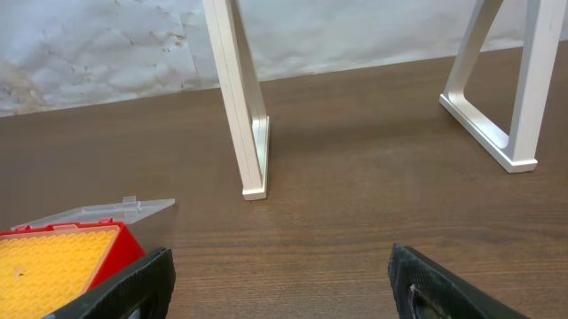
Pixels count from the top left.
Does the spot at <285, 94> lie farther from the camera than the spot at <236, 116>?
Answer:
Yes
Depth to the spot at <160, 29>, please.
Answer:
557 millimetres
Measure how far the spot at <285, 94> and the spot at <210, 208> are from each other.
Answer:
289 millimetres
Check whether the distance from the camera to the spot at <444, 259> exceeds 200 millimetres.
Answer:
Yes
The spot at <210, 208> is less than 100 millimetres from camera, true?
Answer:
No
